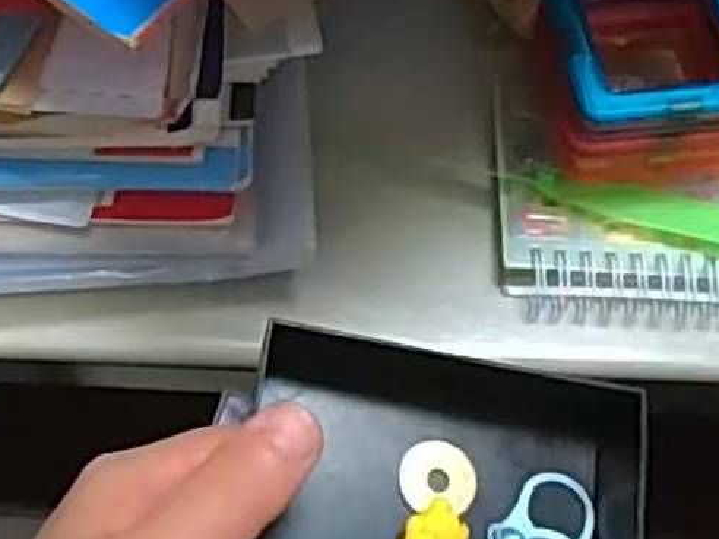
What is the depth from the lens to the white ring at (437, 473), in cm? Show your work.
Edge pixels: (398, 477), (477, 477)
Actual span across the view ≈ 2.2 cm
Span in the image = 477 - 398 = 79 px
Focal length ≈ 1060 px
Distance = focal length × actual span / span in the image = 1060 × 2.2 / 79 = 29.5 cm
